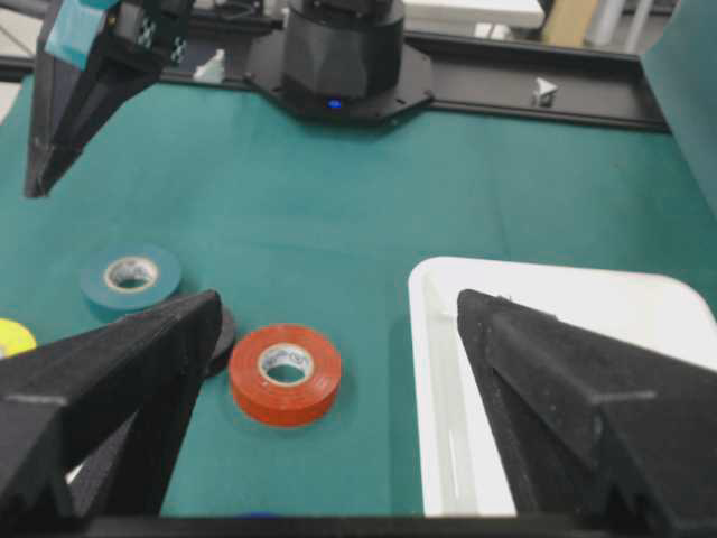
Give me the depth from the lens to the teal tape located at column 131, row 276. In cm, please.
53.6 cm
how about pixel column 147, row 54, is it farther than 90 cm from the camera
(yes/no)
No
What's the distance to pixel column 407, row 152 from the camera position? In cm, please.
70.4 cm
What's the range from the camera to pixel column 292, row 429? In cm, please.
45.4 cm
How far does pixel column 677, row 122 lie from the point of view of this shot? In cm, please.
75.6 cm
